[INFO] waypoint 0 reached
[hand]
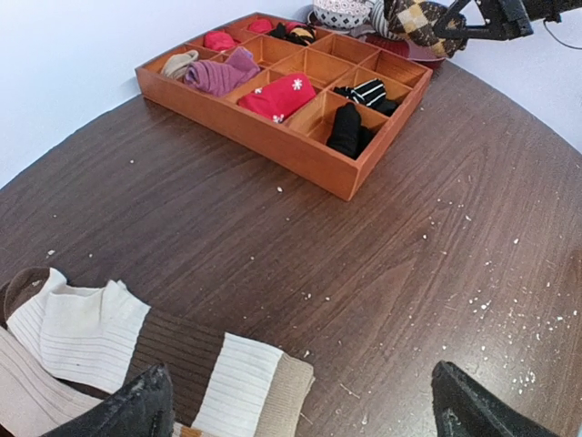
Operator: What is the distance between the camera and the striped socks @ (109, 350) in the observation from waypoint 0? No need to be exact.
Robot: Looks like 20 cm.
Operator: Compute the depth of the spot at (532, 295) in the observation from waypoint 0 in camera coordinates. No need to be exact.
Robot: Close to 25 cm.
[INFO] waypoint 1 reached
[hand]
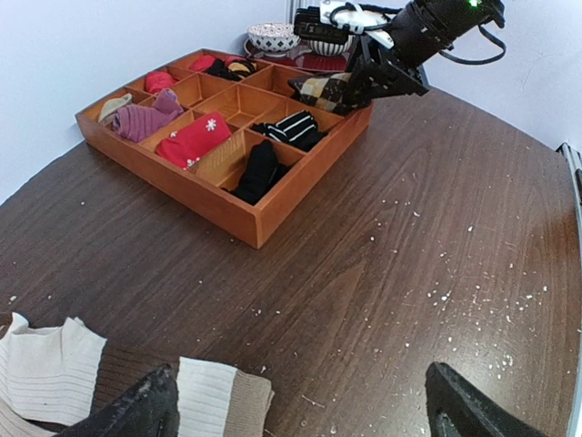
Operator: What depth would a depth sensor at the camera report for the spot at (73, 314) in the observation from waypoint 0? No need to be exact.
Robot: Its depth is about 20 cm.
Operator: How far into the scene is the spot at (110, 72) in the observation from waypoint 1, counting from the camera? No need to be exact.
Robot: About 38 cm from the camera.
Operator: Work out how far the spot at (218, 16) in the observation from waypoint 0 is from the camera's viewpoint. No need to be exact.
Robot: 43 cm from the camera.
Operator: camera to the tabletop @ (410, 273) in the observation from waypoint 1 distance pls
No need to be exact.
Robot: It's about 27 cm away.
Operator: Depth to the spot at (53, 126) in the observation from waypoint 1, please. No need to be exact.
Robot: Roughly 34 cm from the viewpoint.
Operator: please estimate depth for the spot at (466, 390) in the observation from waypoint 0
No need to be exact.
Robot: Approximately 7 cm.
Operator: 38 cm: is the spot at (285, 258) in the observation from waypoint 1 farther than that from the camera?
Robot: No
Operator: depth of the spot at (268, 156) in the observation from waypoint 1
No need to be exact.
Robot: The spot at (268, 156) in the observation from waypoint 1 sits about 30 cm away.
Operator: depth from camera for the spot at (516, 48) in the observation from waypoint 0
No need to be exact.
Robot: 44 cm, roughly.
